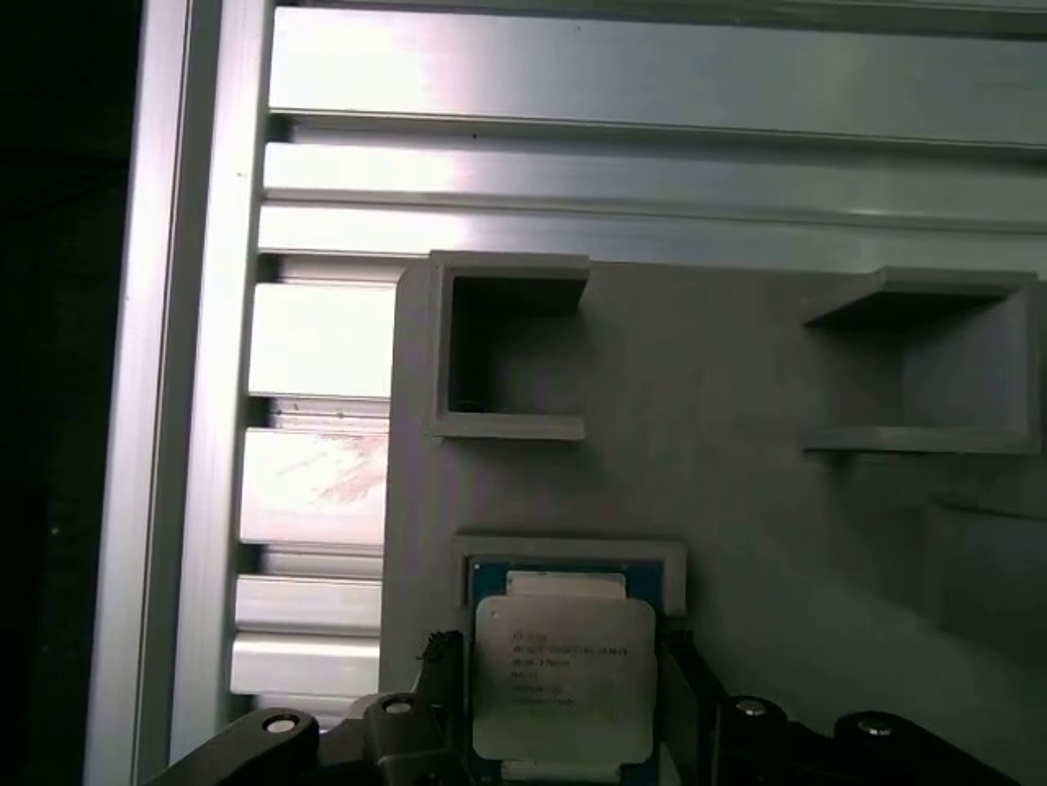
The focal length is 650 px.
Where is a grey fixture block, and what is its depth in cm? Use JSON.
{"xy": [928, 352], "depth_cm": 15.7}
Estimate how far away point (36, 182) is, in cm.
100.1
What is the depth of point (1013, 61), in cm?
18.0
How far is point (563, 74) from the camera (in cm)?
17.9
